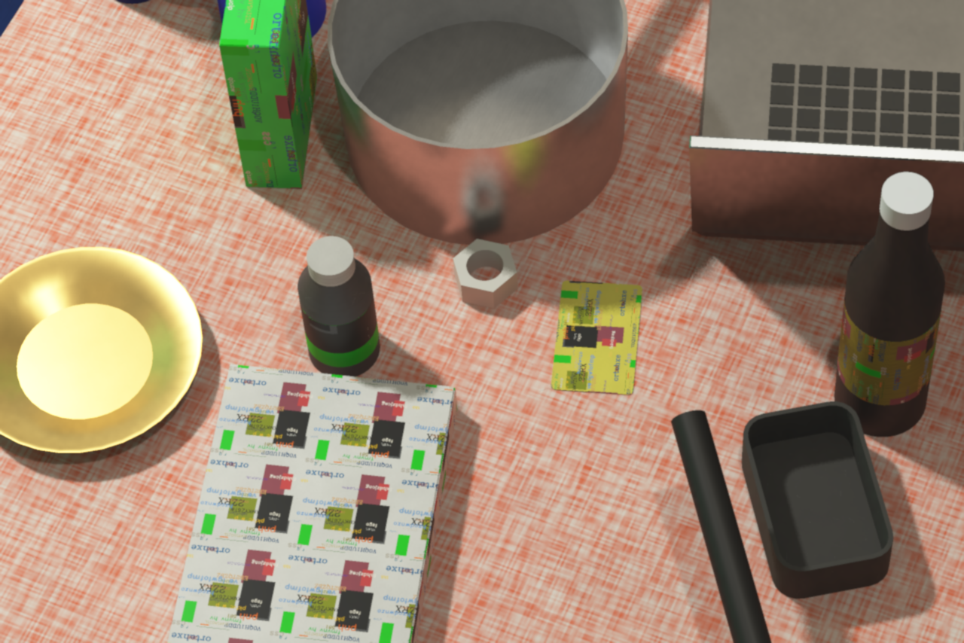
Question: How far is the surface at (462, 93) from where the picture was taken? Round it.
Answer: 2.1 meters.

Question: How far is the tray at pixel (816, 500) from where the picture was taken? Round it.
Answer: 1.9 meters.

Question: How far is the card at pixel (596, 337) from where the picture was taken? Round it.
Answer: 2.0 meters.

Question: How far is the nut at pixel (483, 258) from where the picture was taken? Round it.
Answer: 2.0 meters.

Question: How far is the box at pixel (269, 87) from where the picture was taken? Round it.
Answer: 2.0 meters.

